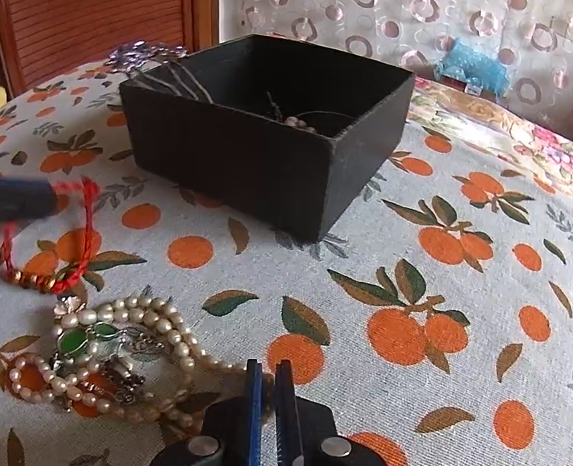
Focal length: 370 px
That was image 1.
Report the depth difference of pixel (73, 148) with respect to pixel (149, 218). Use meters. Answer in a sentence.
Pixel (73, 148) is 0.05 metres farther back.
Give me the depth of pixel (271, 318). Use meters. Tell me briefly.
About 0.14 metres.
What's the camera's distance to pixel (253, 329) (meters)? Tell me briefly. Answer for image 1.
0.14 metres from the camera.
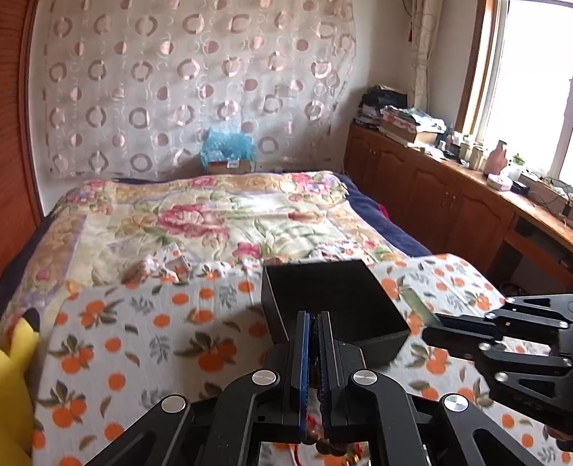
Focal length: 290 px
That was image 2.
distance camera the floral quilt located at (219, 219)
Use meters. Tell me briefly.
Depth: 1.09 metres.
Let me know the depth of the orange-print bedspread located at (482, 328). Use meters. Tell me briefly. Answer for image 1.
Approximately 0.15 metres.
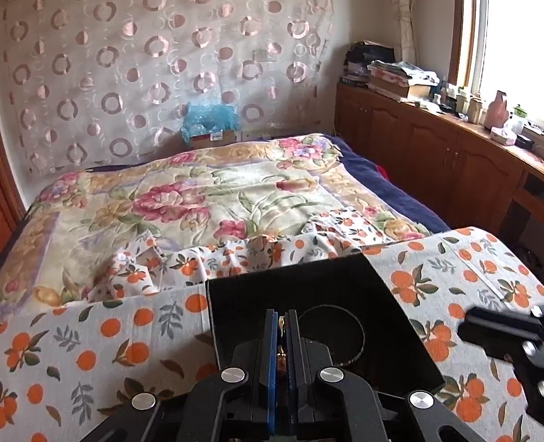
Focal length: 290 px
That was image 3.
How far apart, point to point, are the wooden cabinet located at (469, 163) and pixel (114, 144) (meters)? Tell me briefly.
Somewhere around 2.09 metres.
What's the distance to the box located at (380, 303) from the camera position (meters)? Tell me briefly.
Maybe 0.20 metres.
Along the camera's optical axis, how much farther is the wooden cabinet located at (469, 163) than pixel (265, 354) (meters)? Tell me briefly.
Approximately 1.05 metres.
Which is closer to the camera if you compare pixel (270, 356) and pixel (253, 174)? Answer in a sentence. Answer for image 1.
Pixel (270, 356) is the nearer one.
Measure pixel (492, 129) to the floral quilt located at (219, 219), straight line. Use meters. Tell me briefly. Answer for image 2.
1.87 metres
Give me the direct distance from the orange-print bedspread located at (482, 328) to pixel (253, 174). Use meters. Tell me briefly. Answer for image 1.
Just about 0.12 metres.
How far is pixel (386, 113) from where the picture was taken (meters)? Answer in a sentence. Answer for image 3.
It's about 1.61 metres away.
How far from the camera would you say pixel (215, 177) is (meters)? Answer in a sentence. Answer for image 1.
I'd say 0.18 metres.
